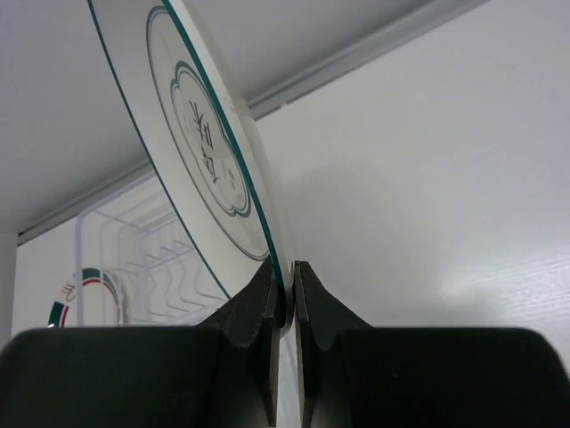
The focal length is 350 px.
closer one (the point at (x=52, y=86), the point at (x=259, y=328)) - the point at (x=259, y=328)
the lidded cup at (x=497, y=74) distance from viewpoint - not found
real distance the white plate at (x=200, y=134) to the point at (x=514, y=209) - 34.0 cm
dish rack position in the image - (x=152, y=259)
